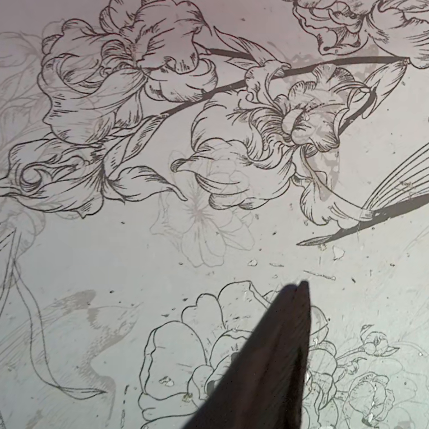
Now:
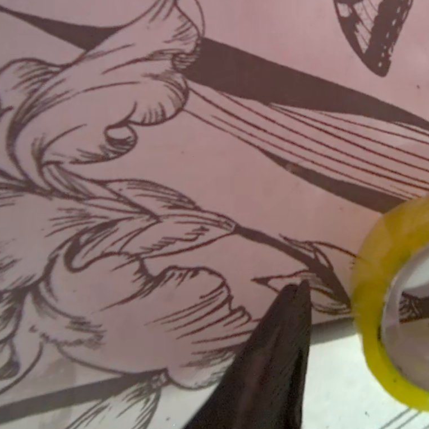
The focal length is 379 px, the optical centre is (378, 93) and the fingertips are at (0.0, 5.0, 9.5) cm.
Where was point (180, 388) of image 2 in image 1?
[414, 67]
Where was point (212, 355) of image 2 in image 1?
[426, 56]
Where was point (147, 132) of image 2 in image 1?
out of view
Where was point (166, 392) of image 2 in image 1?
[409, 67]
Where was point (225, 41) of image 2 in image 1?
out of view
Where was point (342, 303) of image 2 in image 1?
out of view
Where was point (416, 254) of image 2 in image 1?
out of view
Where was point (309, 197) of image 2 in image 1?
out of view
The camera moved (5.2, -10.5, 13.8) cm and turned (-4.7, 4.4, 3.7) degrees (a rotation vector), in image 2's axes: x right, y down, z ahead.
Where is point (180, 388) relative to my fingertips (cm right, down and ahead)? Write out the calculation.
Same point in image 1: (414, 67)
Lens distortion: small
Without the rotation = (414, 67) rotated by (4.7, -4.4, -3.7) degrees = (382, 34)
Shift in y = 34 - 388 = -354 px
Pixels from centre = 34 - 93 = -59 px
Depth = (focal length * move down - pixels from centre * move ahead) / shift = (379 * (-10.5) - (-59) * 13.8) / (-354) = (-3979.5 - (-814.2)) / (-354) = -3165.3 / (-354) = 8.9 cm
Right of the camera ~ -4.7 cm
Down from the camera ~ 6.6 cm
From the fingertips = (right, down, depth) - fingertips = (-4.7, 6.6, 8.9) - (0.0, 5.0, 9.5) = (-4.7, 1.6, -0.6) cm
Between the fingers? maybe
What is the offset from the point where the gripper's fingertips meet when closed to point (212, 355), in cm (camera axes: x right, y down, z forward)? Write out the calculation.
Same point in image 1: (426, 56)
Lens distortion: small
Without the rotation = (426, 56) rotated by (4.7, -4.4, -3.7) degrees = (394, 23)
Shift in y = 23 - 355 = -332 px
Pixels from centre = 23 - 93 = -70 px
Depth = (focal length * move down - pixels from centre * move ahead) / shift = (379 * (-10.5) - (-70) * 13.8) / (-332) = (-3979.5 - (-966)) / (-332) = -3013.5 / (-332) = 9.1 cm
Right of the camera ~ -4.0 cm
Down from the camera ~ 5.9 cm
From the fingertips = (right, down, depth) - fingertips = (-4.0, 5.9, 9.1) - (0.0, 5.0, 9.5) = (-4.0, 0.9, -0.4) cm
Between the fingers? maybe
